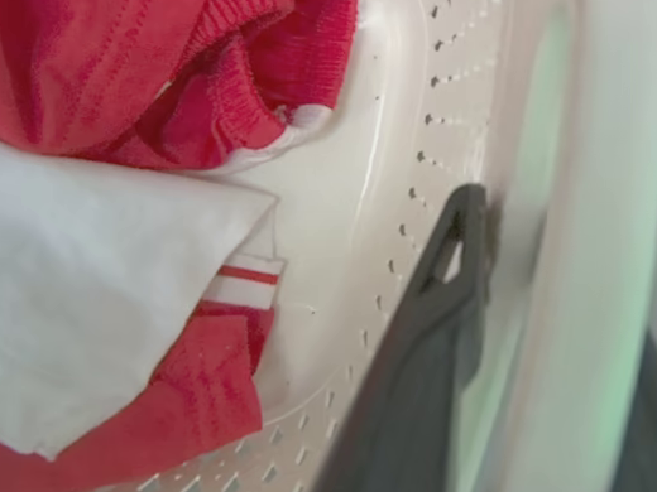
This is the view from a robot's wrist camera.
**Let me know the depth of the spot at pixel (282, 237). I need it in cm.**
25.3 centimeters.

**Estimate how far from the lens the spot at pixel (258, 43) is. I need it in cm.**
23.6 centimeters.

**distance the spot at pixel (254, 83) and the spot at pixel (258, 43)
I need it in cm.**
1.5 centimeters.

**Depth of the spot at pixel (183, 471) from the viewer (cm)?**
24.2 centimeters.

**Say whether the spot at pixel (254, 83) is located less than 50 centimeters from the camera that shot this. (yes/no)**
Yes.

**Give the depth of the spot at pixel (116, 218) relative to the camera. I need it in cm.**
22.7 centimeters.

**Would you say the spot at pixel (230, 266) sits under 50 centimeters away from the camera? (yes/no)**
Yes.

